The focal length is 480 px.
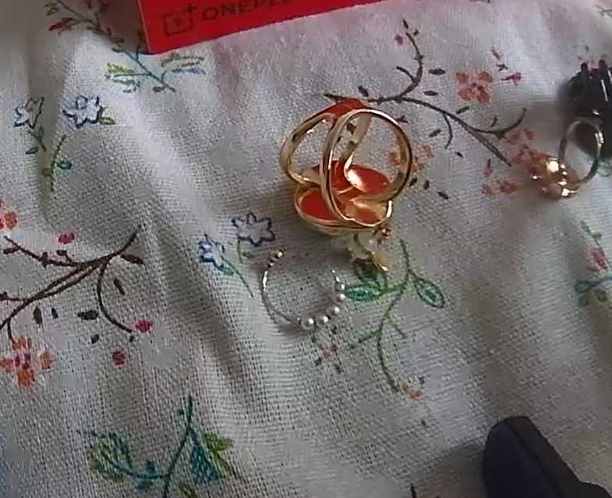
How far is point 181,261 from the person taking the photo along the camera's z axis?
0.382ft

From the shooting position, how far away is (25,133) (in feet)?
0.41

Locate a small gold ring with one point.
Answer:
(560, 171)

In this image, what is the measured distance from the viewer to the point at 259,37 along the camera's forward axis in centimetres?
14.8

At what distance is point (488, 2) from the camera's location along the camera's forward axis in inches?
6.26

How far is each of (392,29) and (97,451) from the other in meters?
0.13

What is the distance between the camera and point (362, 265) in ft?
0.40

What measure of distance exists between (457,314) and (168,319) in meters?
0.06

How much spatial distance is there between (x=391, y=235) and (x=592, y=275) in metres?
0.05

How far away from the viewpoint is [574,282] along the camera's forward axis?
0.405ft

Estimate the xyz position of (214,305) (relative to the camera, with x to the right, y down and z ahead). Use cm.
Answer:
(-1.8, 1.1, 11.3)

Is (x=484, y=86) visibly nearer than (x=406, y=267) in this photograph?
No

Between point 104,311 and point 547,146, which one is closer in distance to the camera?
point 104,311

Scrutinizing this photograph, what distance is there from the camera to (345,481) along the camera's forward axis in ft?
0.33

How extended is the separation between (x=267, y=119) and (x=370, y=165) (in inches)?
1.09

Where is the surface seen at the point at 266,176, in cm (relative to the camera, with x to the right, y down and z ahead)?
(-0.9, -1.7, 13.1)

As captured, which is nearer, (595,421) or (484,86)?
(595,421)

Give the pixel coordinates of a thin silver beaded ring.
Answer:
(302, 300)

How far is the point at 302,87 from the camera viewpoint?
0.14 m
